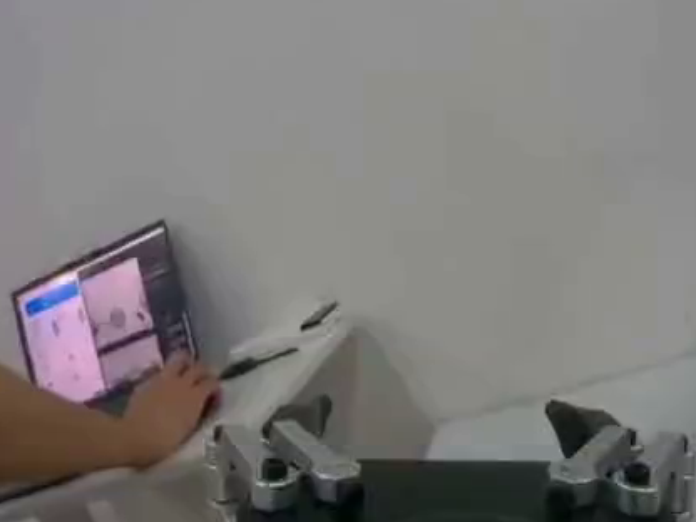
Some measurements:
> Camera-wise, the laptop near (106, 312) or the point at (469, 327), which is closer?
The point at (469, 327) sits closer.
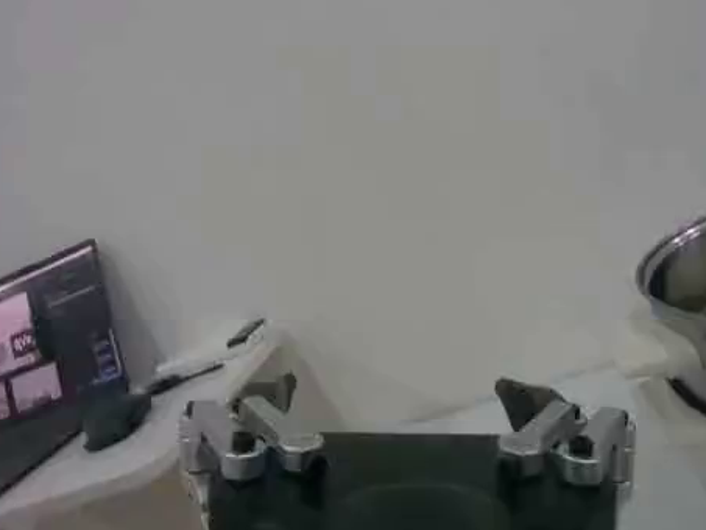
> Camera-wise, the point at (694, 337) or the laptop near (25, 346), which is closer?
The point at (694, 337) sits closer.
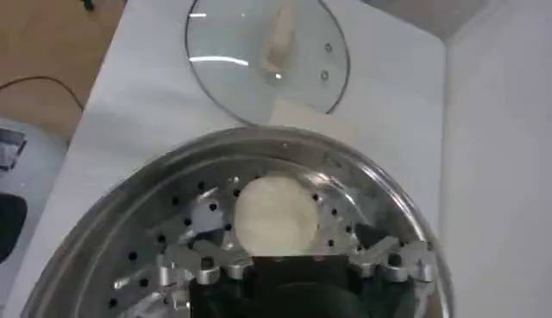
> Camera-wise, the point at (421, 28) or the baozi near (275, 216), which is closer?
The baozi near (275, 216) sits closer.
